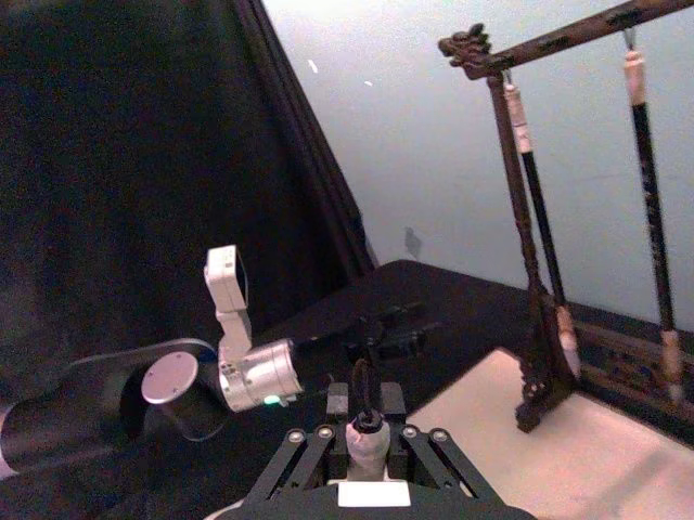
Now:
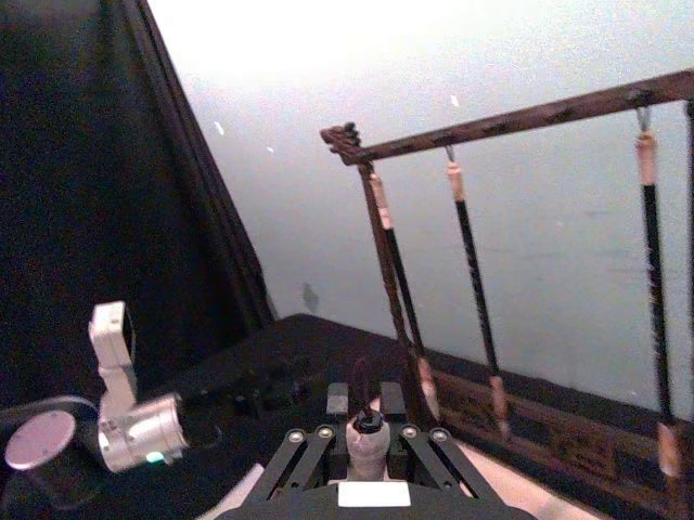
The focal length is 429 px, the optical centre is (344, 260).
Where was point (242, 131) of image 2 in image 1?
[337, 66]
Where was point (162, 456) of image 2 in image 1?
[278, 399]
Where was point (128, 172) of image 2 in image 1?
[227, 121]
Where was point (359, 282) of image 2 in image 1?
[469, 224]
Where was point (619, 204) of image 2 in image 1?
out of view
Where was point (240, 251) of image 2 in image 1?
[338, 197]
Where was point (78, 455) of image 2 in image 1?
[203, 394]
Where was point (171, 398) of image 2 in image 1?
[285, 343]
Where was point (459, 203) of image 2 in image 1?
[637, 107]
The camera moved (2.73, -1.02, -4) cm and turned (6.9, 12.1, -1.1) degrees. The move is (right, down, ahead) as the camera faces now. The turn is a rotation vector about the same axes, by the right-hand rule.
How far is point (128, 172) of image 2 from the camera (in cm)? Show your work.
Match in image 1: (227, 121)
Lens distortion: small
Corrected for the turn = (227, 121) rotated by (-6.9, -12.1, 1.1) degrees = (130, 164)
Shift in y = 164 - 172 = -8 px, too small to triangulate
Depth ≈ 91.0 cm
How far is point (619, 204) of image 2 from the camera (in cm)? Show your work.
Match in image 1: out of view, so can't triangulate
Depth ≈ 39.2 cm
